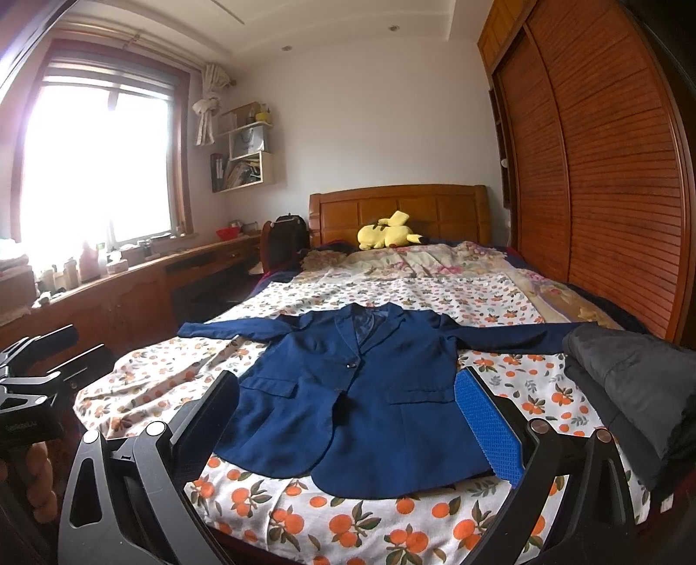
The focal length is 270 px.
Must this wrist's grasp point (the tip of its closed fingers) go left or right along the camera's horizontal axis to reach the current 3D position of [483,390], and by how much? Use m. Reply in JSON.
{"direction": "right", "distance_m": 0.049}

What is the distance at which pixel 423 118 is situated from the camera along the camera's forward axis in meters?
1.812

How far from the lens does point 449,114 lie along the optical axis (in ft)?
5.722

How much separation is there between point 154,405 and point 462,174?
7.694ft

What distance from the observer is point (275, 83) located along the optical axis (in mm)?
1919

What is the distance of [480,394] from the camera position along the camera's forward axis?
0.280 feet

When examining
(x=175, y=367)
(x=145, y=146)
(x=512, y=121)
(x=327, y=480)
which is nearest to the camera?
(x=327, y=480)

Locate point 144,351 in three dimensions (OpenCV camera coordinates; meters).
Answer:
(-0.644, 0.177, 0.650)

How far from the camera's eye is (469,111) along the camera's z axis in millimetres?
1691

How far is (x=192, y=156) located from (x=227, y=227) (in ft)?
2.583

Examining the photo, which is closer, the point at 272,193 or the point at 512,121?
the point at 512,121

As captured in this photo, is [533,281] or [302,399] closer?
[302,399]

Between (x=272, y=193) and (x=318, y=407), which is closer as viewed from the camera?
(x=318, y=407)

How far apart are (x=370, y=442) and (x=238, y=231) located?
7.412ft

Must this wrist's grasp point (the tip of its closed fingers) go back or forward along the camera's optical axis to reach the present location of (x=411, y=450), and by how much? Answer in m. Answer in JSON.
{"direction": "forward", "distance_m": 0.192}

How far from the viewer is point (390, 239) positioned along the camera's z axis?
185.7 cm

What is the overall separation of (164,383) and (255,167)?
2.078 m

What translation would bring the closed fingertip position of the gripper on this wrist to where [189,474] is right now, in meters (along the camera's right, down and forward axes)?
(-0.051, 0.019, -0.071)

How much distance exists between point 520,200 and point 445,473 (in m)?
1.756

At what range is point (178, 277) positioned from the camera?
1.354 meters

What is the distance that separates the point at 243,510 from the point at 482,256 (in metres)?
1.724

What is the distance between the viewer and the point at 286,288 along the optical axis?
1357 mm

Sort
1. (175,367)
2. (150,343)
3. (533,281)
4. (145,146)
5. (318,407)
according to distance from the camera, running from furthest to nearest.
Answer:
1. (145,146)
2. (150,343)
3. (533,281)
4. (175,367)
5. (318,407)

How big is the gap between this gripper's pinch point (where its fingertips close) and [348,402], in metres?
0.352

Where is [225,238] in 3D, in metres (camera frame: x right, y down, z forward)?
(-1.076, -0.504, 2.137)

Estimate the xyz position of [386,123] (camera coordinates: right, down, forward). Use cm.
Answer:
(31.7, -144.3, 189.2)

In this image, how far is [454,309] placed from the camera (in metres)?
0.853
